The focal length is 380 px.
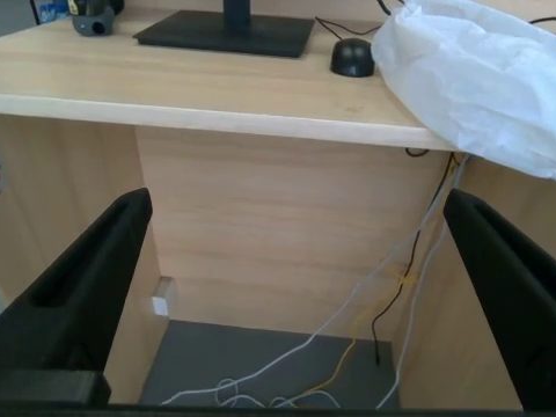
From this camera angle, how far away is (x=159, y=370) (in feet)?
3.560

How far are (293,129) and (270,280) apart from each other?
80.1 cm

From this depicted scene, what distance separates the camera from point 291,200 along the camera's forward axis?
91.9cm

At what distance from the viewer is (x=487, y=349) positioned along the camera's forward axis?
66.4cm

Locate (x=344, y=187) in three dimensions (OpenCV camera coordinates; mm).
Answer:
(154, -48, 884)

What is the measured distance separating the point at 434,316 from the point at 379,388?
0.337 metres

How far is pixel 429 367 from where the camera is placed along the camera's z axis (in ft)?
2.920

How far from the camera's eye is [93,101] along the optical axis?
34.1 centimetres

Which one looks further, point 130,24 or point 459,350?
point 459,350

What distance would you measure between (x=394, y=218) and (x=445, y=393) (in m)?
0.398

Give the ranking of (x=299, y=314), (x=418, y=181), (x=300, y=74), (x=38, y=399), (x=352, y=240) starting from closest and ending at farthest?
(x=38, y=399) → (x=300, y=74) → (x=418, y=181) → (x=352, y=240) → (x=299, y=314)

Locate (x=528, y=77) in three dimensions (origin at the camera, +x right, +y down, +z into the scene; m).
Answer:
(0.170, -0.089, 0.258)

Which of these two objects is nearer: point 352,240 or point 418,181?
point 418,181

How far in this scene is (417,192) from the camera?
87.2 centimetres

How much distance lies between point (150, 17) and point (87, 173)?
303 mm

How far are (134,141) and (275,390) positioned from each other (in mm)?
769

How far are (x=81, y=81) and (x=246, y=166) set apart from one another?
511mm

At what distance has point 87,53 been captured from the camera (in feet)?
1.509

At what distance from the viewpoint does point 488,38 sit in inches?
11.36

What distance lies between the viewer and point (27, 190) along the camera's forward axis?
1.860 feet

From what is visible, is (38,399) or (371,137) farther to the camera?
(371,137)

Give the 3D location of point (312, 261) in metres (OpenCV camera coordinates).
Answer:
(0.091, 0.145, 1.021)

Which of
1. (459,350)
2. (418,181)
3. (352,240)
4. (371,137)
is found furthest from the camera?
(352,240)
